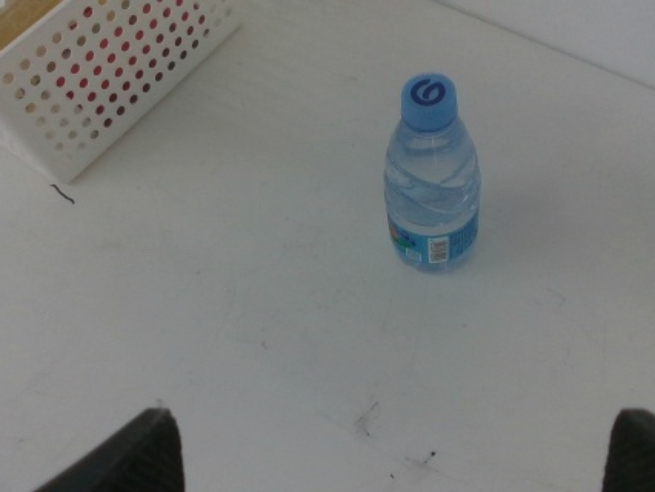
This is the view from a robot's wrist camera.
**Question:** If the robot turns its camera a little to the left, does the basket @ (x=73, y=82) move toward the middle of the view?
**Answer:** yes

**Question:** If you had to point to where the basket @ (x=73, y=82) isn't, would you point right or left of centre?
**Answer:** right

